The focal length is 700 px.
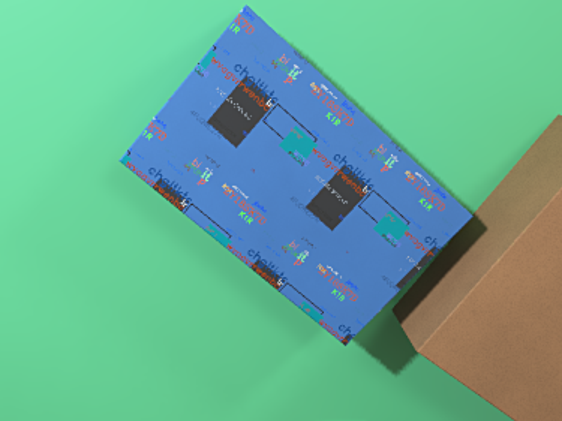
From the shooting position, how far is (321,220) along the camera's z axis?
39.2cm

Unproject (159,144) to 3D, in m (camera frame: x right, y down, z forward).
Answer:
(-0.065, -0.035, 0.375)

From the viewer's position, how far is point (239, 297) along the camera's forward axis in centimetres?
44.6

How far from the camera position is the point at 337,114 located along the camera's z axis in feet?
1.243

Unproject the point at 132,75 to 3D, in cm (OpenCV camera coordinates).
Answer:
(-8.6, -7.7, 40.9)

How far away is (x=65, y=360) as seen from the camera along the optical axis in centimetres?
44.7

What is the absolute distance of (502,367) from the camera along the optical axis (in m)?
0.398

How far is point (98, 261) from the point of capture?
0.433 metres

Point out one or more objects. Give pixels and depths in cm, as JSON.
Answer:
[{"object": "box", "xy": [294, 179], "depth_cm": 38.5}]

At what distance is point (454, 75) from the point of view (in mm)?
423

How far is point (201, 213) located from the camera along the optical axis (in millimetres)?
386
